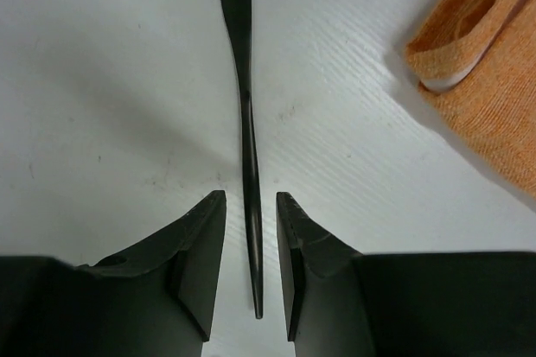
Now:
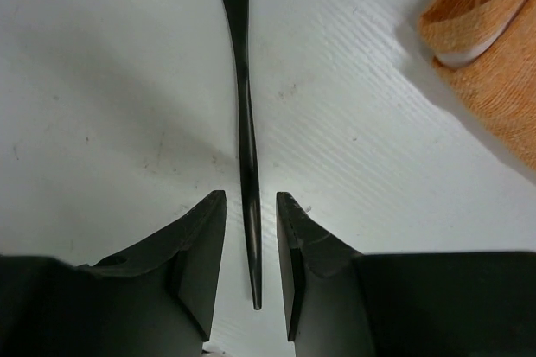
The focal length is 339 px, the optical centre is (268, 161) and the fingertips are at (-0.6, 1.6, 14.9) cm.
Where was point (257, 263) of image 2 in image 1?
[258, 275]
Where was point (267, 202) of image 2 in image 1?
[268, 215]
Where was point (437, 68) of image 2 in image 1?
[423, 92]
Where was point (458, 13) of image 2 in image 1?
[439, 44]
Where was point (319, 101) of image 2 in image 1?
[316, 122]
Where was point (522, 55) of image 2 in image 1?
[496, 81]
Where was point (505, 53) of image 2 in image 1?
[481, 80]
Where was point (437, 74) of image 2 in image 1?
[423, 98]
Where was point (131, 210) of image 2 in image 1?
[139, 224]
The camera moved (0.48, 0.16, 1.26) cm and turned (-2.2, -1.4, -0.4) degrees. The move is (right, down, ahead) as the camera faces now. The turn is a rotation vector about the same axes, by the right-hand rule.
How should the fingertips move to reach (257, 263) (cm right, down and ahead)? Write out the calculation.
Match in image 1: (258, 275)
Lens distortion: small
Without the rotation = (258, 275) rotated by (2.2, 1.4, 0.4) degrees = (266, 261)
Shift in x = 266 − 257 = 9 px, too small to triangulate
Depth by eye ≈ 18.7 cm
Right of the camera = (x − centre x) × depth ÷ focal length = (257 − 268) × 18.7 ÷ 339 = -0.6 cm
Down from the camera = (y − centre y) × depth ÷ focal length = (263 − 161) × 18.7 ÷ 339 = 5.6 cm
From the fingertips = (right, down, depth) − fingertips = (-0.6, 5.6, 18.7) − (-0.6, 1.6, 14.9) = (0.0, 4.0, 3.8) cm
Between the fingers? no
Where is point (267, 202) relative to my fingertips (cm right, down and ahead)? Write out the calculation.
Match in image 1: (268, 215)
Lens distortion: small
Without the rotation = (268, 215) rotated by (2.2, 1.4, 0.4) degrees = (276, 202)
Shift in x = 276 − 267 = 9 px, too small to triangulate
Depth by eye ≈ 17.8 cm
Right of the camera = (x − centre x) × depth ÷ focal length = (267 − 268) × 17.8 ÷ 339 = -0.1 cm
Down from the camera = (y − centre y) × depth ÷ focal length = (202 − 161) × 17.8 ÷ 339 = 2.2 cm
From the fingertips = (right, down, depth) − fingertips = (-0.1, 2.2, 17.8) − (-0.6, 1.6, 14.9) = (0.5, 0.6, 2.9) cm
Between the fingers? no
